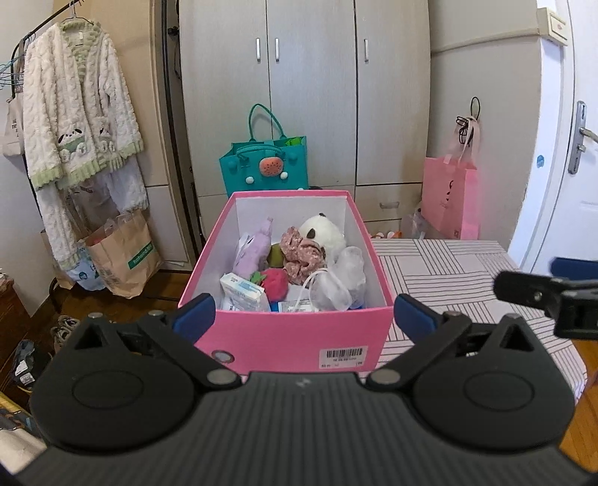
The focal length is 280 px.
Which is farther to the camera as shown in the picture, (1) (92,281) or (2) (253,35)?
(1) (92,281)

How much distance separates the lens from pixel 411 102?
1.066 metres

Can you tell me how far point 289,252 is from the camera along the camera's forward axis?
1.345ft

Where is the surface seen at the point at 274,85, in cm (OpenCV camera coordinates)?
(-10.8, -56.9, 98.8)

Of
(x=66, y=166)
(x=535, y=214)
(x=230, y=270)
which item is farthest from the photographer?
(x=66, y=166)

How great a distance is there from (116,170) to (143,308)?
0.694 m

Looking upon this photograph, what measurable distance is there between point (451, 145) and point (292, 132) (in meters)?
0.630

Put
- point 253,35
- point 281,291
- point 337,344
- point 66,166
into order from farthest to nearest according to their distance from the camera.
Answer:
1. point 253,35
2. point 66,166
3. point 281,291
4. point 337,344

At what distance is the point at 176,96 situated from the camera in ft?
3.401

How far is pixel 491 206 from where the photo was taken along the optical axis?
29.55 inches

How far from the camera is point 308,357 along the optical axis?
26.8 cm

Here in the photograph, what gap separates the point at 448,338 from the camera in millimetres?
73

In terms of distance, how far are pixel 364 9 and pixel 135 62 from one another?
3.355 ft

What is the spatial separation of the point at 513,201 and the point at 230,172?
92.2 cm

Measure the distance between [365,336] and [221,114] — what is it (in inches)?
40.47

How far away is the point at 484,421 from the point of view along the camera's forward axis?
3.9 centimetres

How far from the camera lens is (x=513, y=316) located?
3.02 inches

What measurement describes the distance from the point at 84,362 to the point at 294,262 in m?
0.376

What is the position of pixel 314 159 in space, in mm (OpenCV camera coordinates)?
(49, -302, 1154)

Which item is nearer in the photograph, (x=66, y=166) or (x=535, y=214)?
(x=535, y=214)

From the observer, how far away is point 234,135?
106.8 cm

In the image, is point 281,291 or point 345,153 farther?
point 345,153

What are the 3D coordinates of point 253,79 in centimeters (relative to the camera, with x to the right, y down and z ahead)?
(-19.0, -59.2, 96.5)
